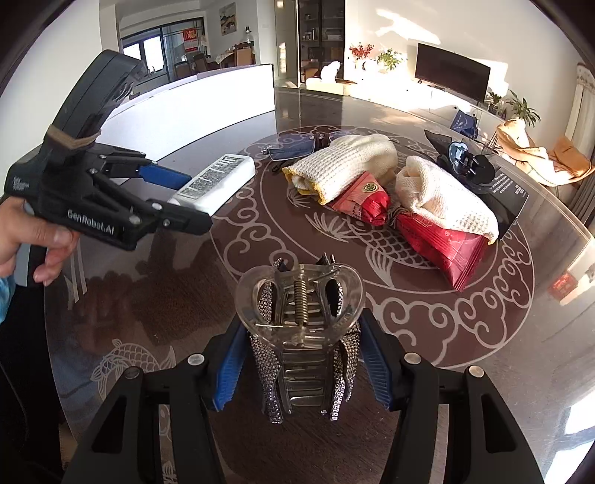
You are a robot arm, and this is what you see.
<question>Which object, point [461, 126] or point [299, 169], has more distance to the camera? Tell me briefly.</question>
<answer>In this photo, of point [461, 126] and point [299, 169], the more distant one is point [461, 126].</answer>
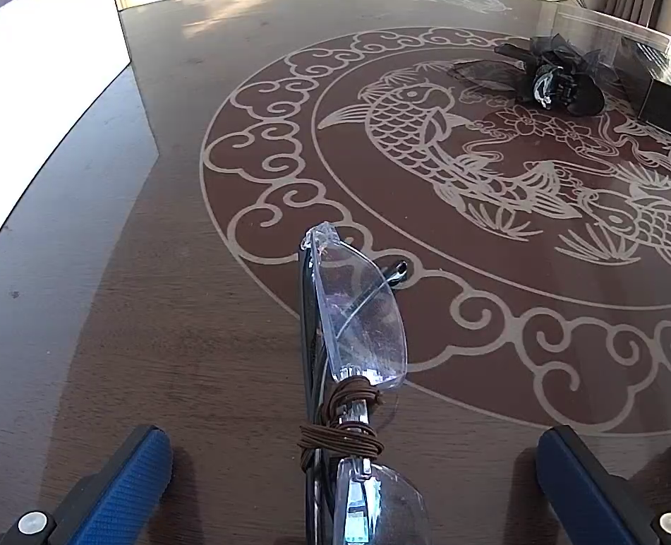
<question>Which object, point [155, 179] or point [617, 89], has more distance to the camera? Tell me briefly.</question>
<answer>In this photo, of point [155, 179] and point [617, 89], the more distant one is point [617, 89].</answer>
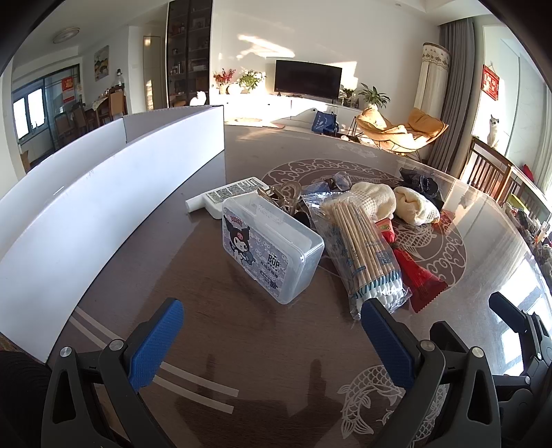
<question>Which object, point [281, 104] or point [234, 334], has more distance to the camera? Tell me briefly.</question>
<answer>In this photo, of point [281, 104] and point [234, 334], the more distant one is point [281, 104].</answer>
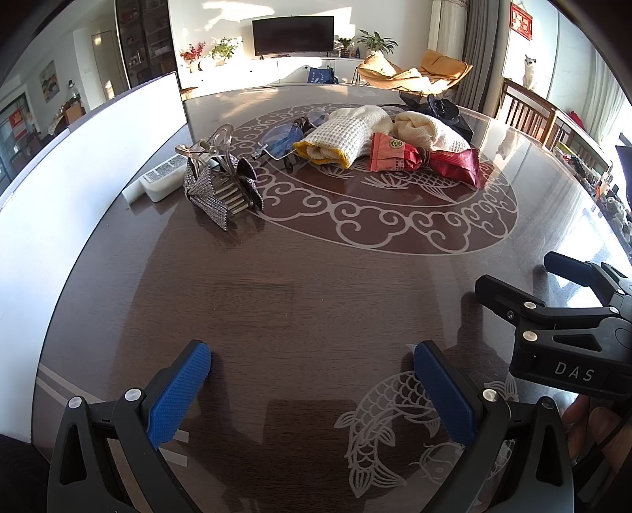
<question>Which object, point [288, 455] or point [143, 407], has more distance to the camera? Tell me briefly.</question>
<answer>In this photo, of point [288, 455] and point [143, 407], the more distant one is point [288, 455].</answer>
